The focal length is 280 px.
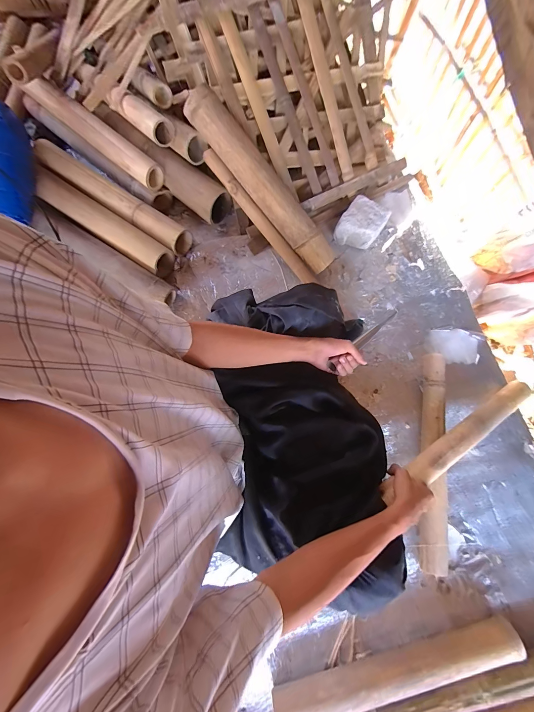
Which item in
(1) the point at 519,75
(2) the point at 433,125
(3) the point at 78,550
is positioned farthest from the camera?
(2) the point at 433,125

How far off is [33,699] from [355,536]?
17.18 inches

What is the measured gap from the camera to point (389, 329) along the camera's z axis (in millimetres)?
808

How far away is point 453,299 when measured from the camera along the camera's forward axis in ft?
2.74

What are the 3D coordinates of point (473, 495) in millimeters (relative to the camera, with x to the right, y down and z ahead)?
(529, 354, 684)

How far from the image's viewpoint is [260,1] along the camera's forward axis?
2.357 feet

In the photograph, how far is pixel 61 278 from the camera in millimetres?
228

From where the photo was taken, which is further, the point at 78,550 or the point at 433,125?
the point at 433,125

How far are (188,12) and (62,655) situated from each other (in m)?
1.15

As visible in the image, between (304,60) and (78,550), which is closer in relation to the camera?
(78,550)

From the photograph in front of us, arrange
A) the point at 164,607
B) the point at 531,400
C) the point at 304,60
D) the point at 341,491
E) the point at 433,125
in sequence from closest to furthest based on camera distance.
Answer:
the point at 164,607 → the point at 341,491 → the point at 304,60 → the point at 531,400 → the point at 433,125

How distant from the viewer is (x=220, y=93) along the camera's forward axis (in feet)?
2.52

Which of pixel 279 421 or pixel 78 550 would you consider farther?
pixel 279 421

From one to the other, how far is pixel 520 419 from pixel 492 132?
1.36m

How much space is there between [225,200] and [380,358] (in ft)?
2.14

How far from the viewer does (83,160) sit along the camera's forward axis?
2.893ft

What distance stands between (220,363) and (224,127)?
0.63 m

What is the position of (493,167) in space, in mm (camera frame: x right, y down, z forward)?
(1080, -892, 1298)

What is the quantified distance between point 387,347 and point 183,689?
767 mm

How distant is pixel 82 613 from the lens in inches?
6.33

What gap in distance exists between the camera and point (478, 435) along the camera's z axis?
0.64 metres

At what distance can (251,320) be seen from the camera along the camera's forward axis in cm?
59.9

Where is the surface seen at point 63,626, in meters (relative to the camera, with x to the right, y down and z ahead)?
(-0.109, 0.146, 0.153)
